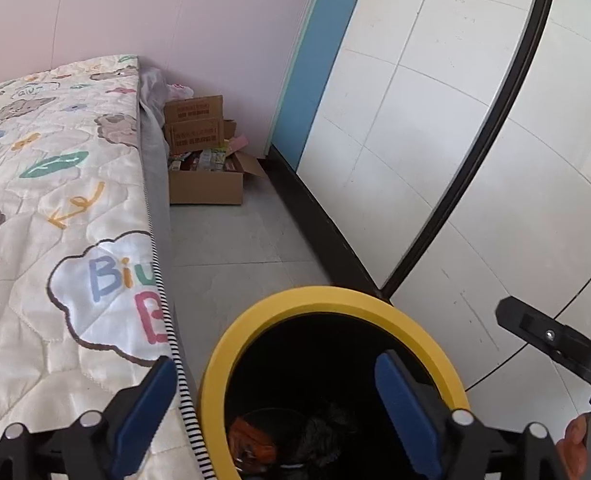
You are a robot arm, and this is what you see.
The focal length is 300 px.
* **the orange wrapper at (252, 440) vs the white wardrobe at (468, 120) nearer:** the orange wrapper
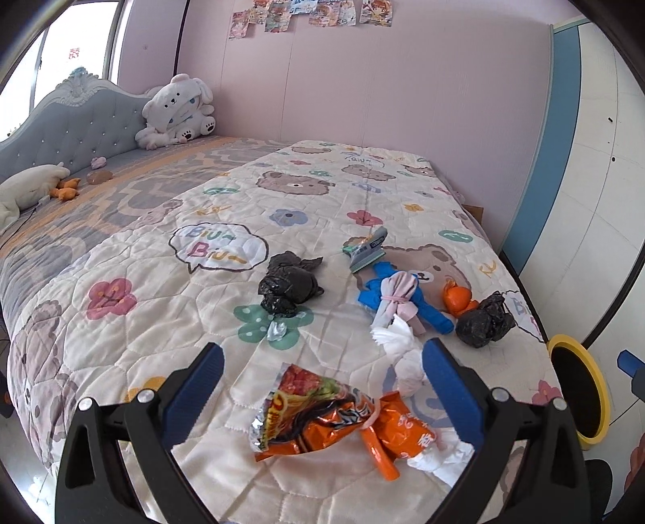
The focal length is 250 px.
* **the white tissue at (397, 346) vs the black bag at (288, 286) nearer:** the white tissue
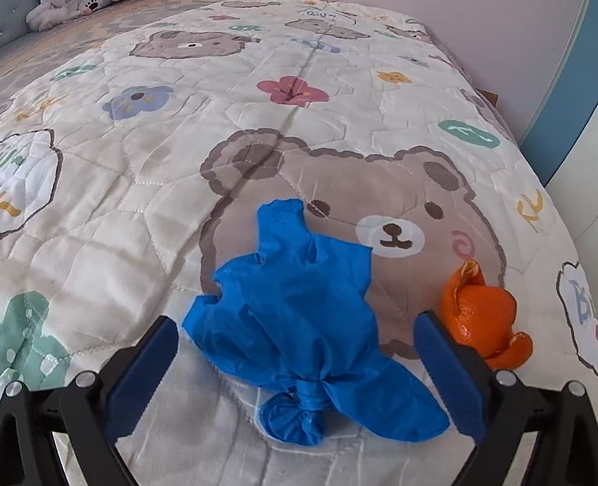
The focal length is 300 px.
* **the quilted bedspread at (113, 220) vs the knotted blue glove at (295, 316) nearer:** the knotted blue glove
